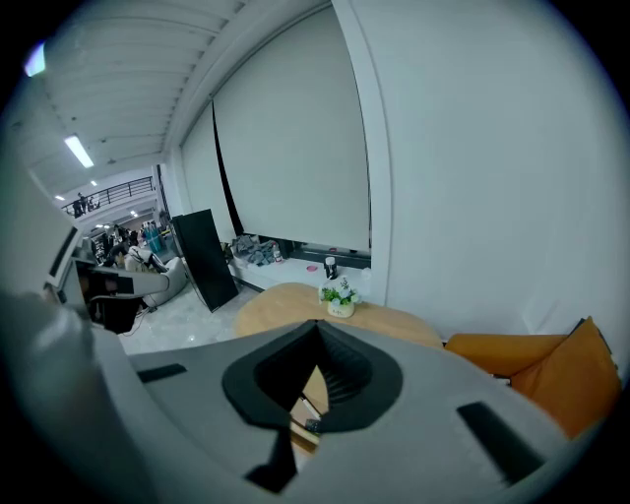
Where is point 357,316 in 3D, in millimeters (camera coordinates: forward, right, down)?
(681, 200, 335)

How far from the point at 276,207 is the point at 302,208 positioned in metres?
0.322

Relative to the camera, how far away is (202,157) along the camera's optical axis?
1735 mm

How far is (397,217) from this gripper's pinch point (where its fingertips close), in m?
0.688

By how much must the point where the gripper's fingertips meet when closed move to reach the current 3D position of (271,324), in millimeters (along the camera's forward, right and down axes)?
(583, -226, 333)

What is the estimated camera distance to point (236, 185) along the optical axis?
1.559 meters

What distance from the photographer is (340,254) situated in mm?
1418

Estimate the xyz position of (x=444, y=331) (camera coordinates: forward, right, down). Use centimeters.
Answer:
(66.5, 76.6, 50.0)

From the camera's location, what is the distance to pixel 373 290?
0.849 metres

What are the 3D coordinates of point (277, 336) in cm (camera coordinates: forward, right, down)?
(8.3, -2.5, 5.5)

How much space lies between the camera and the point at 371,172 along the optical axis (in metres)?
0.620

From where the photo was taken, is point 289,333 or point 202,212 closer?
point 289,333

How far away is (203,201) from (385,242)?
2888 mm

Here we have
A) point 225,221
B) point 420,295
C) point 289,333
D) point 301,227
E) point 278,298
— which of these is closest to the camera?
point 289,333

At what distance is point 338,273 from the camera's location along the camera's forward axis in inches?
46.91

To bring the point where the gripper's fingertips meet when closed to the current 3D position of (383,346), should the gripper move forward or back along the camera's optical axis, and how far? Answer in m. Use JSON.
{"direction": "back", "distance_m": 0.037}

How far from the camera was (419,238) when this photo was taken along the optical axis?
615mm

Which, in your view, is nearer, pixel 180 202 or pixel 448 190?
pixel 448 190

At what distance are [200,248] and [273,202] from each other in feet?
2.892

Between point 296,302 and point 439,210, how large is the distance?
855 millimetres

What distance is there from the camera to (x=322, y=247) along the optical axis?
1540 mm

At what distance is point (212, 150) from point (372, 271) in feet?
7.664

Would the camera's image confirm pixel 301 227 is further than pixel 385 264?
Yes

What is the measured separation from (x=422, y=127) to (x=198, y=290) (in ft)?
7.331

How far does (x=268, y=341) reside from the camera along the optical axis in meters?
0.077

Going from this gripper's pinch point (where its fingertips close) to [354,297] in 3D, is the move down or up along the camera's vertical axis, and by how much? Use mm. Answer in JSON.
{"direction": "down", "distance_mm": 159}

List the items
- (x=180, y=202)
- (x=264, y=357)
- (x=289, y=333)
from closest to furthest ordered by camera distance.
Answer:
(x=264, y=357) < (x=289, y=333) < (x=180, y=202)
